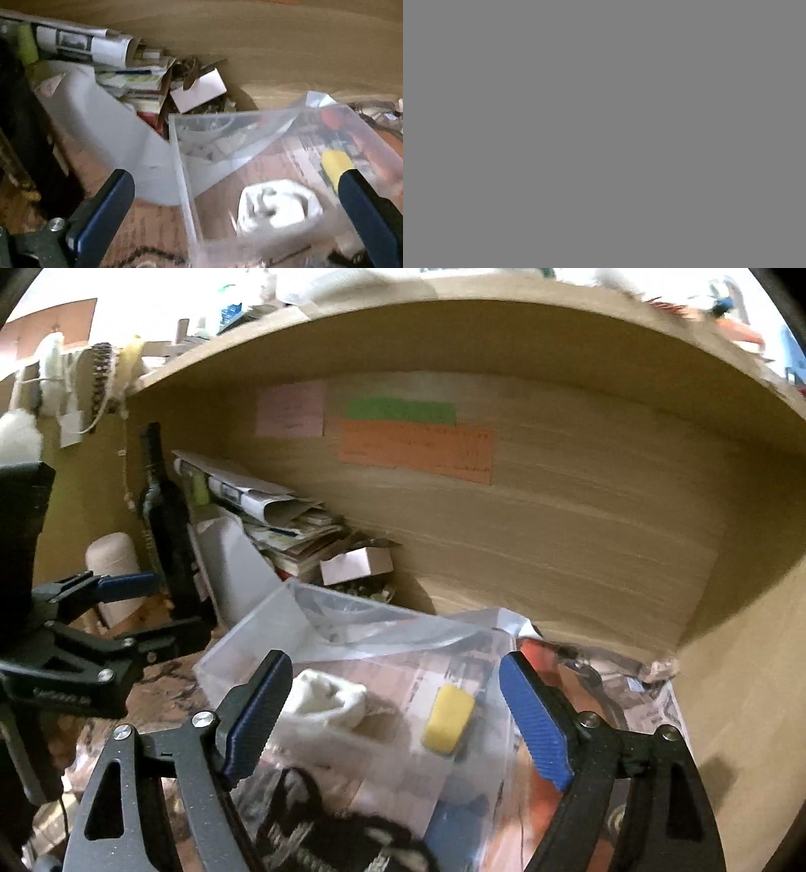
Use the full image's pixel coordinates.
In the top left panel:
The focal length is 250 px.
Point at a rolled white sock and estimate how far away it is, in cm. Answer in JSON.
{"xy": [275, 206], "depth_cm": 19.9}
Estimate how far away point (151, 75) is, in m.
0.278
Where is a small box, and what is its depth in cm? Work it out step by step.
Position in the image: (200, 91)
Edge pixels: (174, 103), (222, 80)
Apparent span = sqrt((222 - 174)^2 + (103 - 80)^2) = 53 px
Real span ≈ 7.1 cm
Depth = focal length * real span / apparent span = 250 * 7.1 / 53 = 33.5 cm
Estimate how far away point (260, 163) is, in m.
0.329
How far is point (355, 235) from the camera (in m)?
0.230
